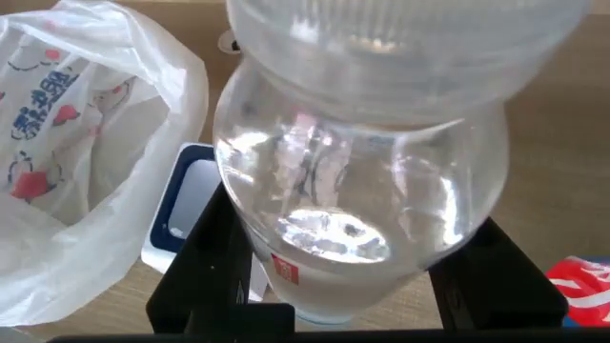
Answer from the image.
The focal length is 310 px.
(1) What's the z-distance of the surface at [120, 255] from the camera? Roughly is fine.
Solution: Around 27 centimeters.
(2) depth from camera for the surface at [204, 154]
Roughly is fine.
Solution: Around 27 centimeters.
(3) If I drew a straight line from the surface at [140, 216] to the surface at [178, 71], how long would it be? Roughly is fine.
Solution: Around 14 centimeters.
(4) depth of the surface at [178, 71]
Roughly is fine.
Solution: Around 30 centimeters.
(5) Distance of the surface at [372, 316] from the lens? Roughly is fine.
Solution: Around 26 centimeters.
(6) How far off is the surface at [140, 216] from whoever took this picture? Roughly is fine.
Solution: Around 27 centimeters.
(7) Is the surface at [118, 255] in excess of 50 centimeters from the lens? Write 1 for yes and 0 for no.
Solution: 0
